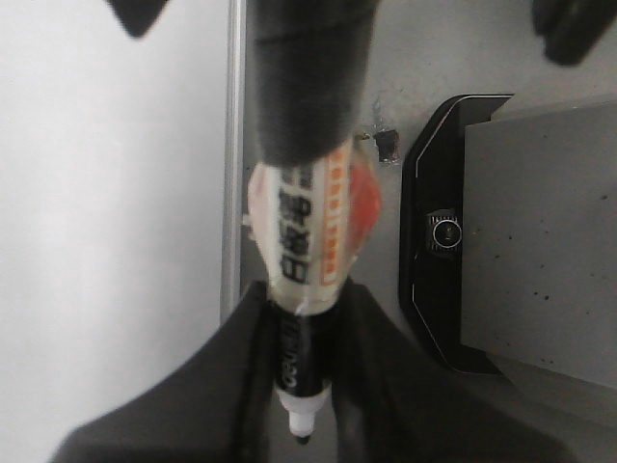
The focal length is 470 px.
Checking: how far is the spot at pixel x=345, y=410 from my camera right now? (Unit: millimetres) Approximately 99mm
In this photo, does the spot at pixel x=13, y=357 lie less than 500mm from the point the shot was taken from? Yes
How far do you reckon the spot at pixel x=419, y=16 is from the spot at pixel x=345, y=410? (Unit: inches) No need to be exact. Approximately 43in
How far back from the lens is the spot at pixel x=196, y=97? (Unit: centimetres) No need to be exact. Approximately 35cm
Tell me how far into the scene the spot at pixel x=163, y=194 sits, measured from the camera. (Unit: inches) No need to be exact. Approximately 13in
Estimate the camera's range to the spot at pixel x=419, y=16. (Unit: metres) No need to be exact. Approximately 1.05m
